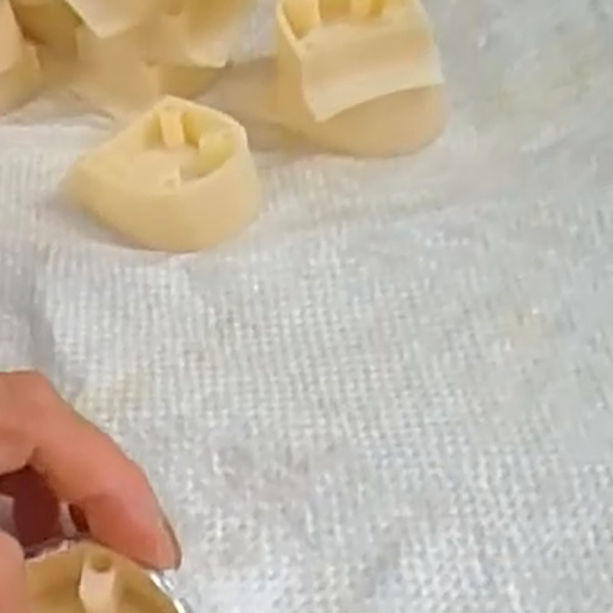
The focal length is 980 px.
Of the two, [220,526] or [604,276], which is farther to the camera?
[604,276]

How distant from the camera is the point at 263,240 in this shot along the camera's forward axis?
307mm

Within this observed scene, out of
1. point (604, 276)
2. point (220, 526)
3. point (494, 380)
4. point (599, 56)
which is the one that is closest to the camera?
point (220, 526)

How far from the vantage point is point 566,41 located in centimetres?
37.9

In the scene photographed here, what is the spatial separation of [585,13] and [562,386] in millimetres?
189

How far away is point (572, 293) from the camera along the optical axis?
0.29 metres

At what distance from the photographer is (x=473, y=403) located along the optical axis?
10.36 inches

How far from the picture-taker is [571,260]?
0.30 metres

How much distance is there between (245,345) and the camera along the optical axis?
10.96 inches

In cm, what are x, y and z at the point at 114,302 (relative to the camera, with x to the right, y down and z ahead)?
(-5.7, -0.1, 28.5)

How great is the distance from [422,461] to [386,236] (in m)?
0.08

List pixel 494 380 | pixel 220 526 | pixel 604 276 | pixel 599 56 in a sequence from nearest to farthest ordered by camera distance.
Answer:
pixel 220 526 → pixel 494 380 → pixel 604 276 → pixel 599 56

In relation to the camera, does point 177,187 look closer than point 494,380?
No

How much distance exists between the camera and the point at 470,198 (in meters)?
0.32

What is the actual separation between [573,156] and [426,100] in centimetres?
5.1

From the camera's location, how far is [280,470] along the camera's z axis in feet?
0.81

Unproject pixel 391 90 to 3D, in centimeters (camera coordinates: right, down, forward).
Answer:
(2.7, -7.0, 32.2)

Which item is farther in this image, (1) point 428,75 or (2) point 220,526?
(1) point 428,75

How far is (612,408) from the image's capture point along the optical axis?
0.26 meters

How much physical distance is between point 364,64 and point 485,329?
3.97 inches

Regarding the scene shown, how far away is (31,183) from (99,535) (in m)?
0.16

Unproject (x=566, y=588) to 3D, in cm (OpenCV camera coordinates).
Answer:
(5.9, 6.5, 22.9)

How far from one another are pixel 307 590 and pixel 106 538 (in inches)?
2.02
